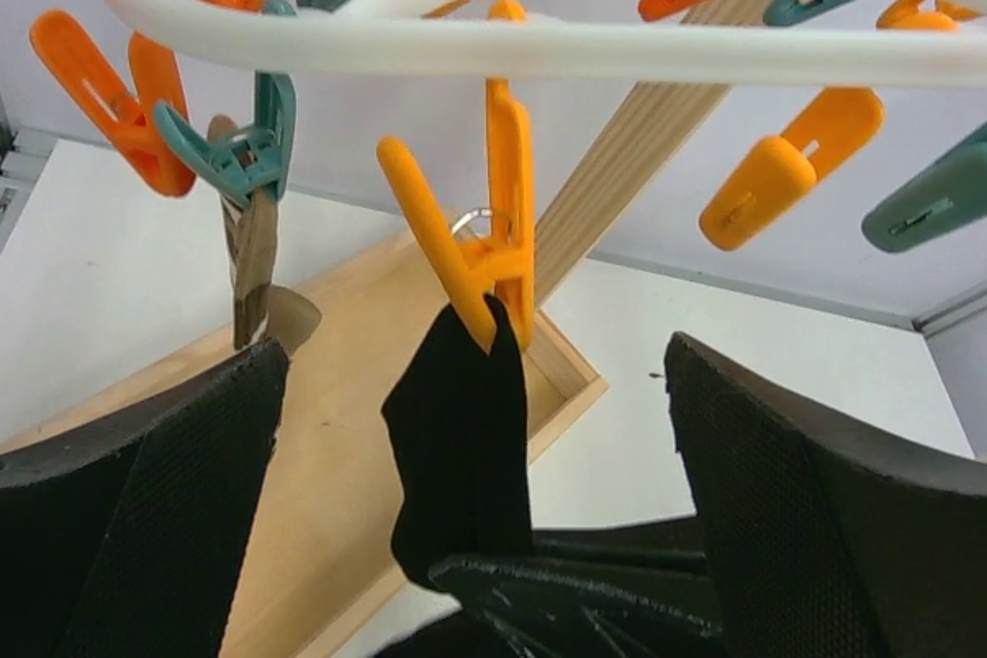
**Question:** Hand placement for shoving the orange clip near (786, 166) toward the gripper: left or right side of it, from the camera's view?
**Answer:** Right

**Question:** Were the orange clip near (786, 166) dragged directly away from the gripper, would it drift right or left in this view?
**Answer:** Right

